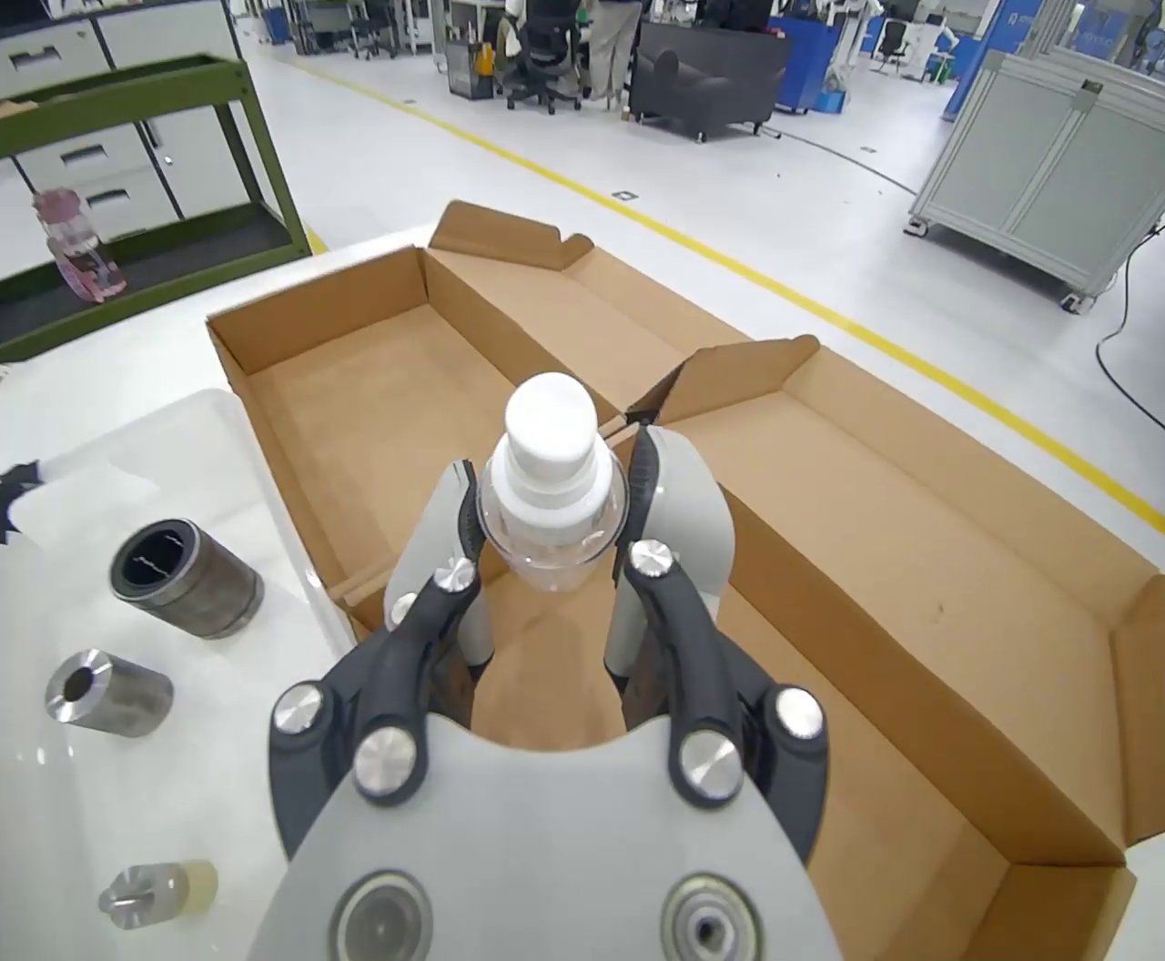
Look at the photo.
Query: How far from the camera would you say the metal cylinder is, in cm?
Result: 20.7
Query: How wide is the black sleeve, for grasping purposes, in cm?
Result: 5.2
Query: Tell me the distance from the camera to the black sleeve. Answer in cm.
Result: 22.6
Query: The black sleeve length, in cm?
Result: 8.2
